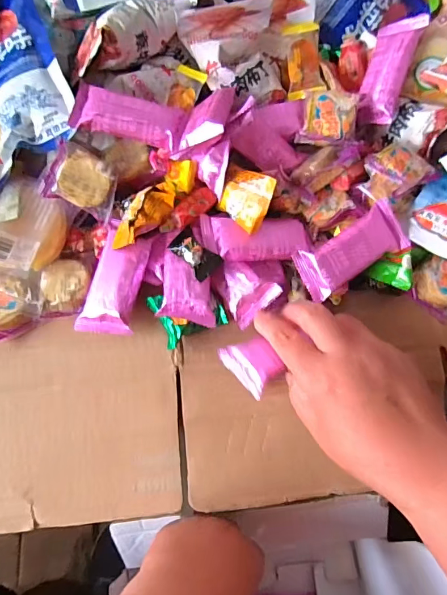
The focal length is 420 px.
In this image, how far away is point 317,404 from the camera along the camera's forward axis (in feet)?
0.932

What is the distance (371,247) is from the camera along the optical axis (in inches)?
13.35

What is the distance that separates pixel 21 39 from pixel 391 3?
13.70 inches

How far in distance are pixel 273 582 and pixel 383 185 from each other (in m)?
0.509

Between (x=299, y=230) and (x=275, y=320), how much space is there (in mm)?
84

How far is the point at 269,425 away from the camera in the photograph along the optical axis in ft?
1.139

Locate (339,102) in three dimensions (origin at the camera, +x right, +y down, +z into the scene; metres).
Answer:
(0.095, -0.160, 0.344)

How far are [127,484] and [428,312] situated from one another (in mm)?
290

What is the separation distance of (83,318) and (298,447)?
204 millimetres

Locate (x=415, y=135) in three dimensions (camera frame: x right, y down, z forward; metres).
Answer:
(0.168, -0.141, 0.367)

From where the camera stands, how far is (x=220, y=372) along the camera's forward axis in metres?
0.349

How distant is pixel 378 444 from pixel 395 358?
0.195 ft

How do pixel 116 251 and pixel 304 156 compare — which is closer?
pixel 116 251

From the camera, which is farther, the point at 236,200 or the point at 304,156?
the point at 304,156

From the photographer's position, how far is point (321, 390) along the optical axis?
0.281 m

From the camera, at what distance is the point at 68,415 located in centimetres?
34.4

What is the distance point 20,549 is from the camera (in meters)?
0.721

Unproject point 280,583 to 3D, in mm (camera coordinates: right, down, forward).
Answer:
(74, 372, 546)

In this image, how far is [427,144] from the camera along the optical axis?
0.362 meters

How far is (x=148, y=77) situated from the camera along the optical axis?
36.1 cm
